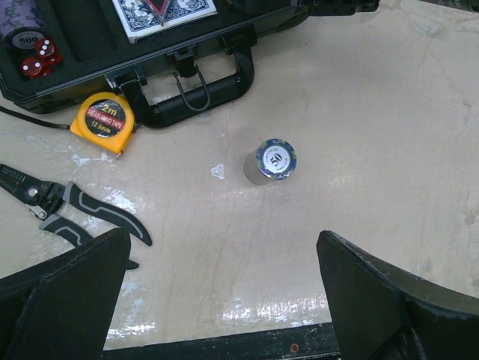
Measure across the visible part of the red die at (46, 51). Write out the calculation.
Real span ≈ 2.4 cm
Edges: (41, 39), (53, 64)
Apparent span = √((53 − 41)² + (64 − 39)²) = 28 px
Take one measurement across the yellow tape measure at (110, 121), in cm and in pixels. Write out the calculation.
Real span ≈ 5.7 cm
Edges: (81, 106), (132, 132)
Apparent span = √((132 − 81)² + (132 − 106)²) = 57 px
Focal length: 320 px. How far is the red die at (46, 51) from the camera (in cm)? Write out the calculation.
Depth = focal length × real span / apparent span = 320 × 2.4 / 28 = 27.4 cm
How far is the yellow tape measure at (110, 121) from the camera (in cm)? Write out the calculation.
Depth = focal length × real span / apparent span = 320 × 5.7 / 57 = 32.0 cm
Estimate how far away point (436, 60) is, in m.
0.42
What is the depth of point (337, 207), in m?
0.38
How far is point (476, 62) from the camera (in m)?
0.43
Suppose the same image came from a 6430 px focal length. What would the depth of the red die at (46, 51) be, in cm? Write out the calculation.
Depth = focal length × real span / apparent span = 6430 × 2.4 / 28 = 551.1 cm
